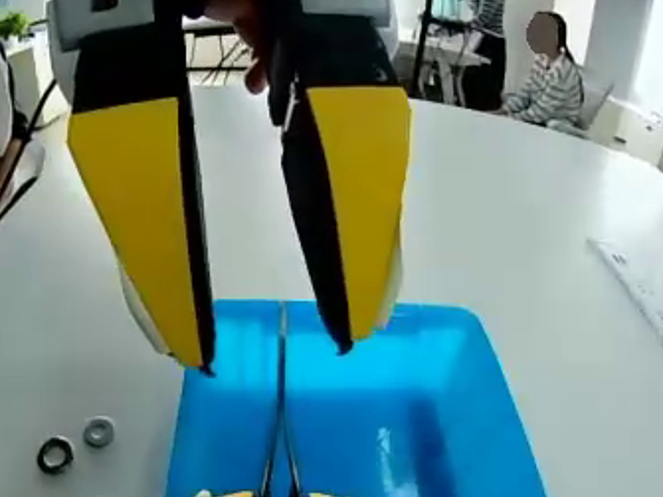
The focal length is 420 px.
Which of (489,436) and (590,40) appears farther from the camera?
(590,40)

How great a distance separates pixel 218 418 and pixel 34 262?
0.195 meters

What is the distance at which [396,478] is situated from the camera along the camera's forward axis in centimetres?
15.9

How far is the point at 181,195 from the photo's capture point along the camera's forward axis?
0.066 metres

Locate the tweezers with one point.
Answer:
[282,385]

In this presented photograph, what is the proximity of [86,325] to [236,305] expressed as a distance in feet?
0.373

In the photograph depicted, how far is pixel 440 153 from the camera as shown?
50.6cm

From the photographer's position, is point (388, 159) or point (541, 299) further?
point (541, 299)

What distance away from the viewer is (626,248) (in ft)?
1.270

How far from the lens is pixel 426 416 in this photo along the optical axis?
18.5cm

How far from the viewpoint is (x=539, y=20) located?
70.23 inches

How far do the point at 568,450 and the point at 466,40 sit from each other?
2282 millimetres

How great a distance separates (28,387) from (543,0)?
4.687 metres

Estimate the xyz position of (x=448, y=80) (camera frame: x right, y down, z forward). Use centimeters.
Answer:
(66.2, -95.0, 215.3)

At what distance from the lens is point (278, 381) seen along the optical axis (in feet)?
0.592

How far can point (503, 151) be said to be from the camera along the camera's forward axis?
569 mm

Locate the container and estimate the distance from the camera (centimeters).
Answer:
[438, 460], 16.6 centimeters

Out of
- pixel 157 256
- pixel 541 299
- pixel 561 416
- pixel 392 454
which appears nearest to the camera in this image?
pixel 157 256

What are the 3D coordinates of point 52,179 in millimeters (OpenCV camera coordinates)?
(-281, -81, 357)
